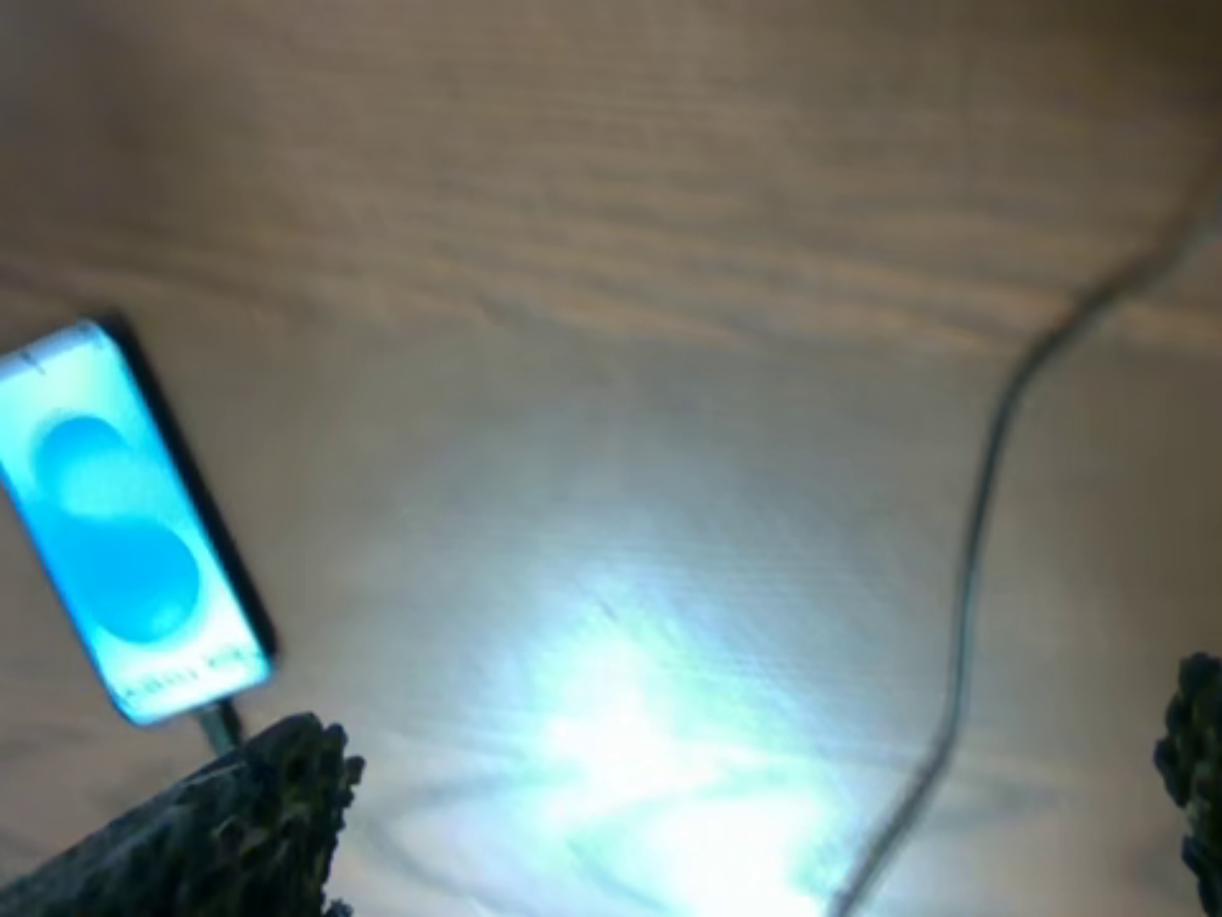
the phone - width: 73 mm
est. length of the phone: 162 mm
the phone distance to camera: 330 mm
